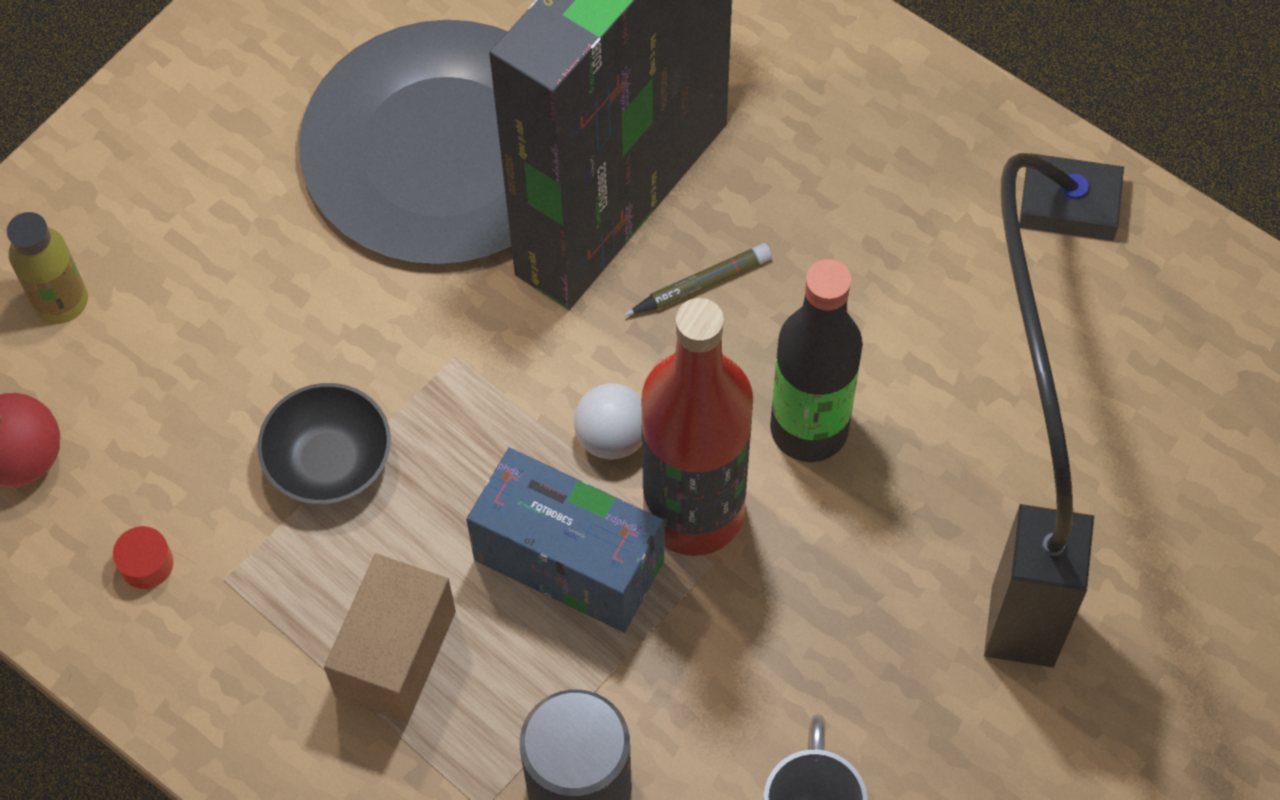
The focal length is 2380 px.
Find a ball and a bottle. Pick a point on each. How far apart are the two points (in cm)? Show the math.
Ball: at (609, 421), depth ≈ 174.8 cm
Bottle: at (817, 368), depth ≈ 166.0 cm
Gap across the image ≈ 15.1 cm
Depth gap = 174.8 − 166.0 = 8.8 cm
Straight-line distance = √(gap across the image² + depth gap²) = √(15.1² + 8.8²) = 17.5 cm
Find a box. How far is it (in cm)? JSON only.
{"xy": [601, 125], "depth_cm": 168.5}
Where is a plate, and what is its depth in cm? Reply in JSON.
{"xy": [411, 144], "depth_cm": 191.4}
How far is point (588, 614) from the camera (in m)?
1.74
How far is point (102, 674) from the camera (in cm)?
172.3
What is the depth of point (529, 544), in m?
1.68
